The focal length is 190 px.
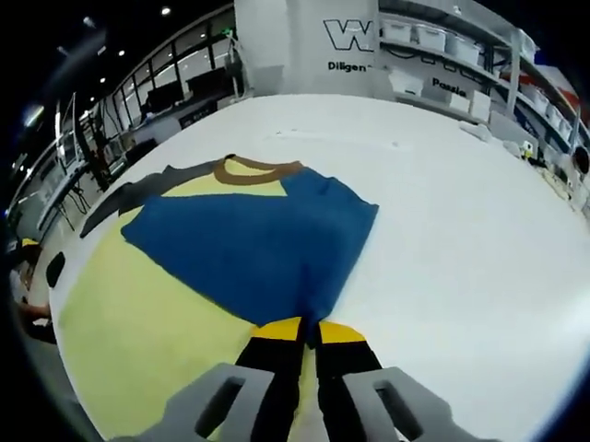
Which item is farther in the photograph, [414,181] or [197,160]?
[197,160]

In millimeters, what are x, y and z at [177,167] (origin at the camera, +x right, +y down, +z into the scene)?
(-260, -128, 317)

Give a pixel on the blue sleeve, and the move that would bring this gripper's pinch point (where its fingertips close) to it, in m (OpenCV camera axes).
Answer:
(249, 243), offset (-0.061, -0.044, 0.038)

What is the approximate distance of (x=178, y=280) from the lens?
147mm

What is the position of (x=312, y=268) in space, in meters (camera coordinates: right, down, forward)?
(0.005, 0.029, 0.145)

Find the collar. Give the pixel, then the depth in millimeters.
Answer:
(258,170), 253 millimeters

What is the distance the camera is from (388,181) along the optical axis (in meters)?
0.229

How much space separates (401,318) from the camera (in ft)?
0.389

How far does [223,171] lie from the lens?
10.35 inches

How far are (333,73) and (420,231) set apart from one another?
251.5cm

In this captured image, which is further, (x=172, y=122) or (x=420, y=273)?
(x=172, y=122)

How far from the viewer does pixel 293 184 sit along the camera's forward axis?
0.739 ft

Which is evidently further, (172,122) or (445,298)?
(172,122)

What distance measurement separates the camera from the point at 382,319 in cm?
12.0

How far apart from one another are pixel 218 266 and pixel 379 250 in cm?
14.0

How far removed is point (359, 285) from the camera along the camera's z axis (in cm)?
14.0

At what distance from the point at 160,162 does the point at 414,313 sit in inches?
21.57

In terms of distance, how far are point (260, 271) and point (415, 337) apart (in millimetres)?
128

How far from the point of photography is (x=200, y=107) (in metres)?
1.601
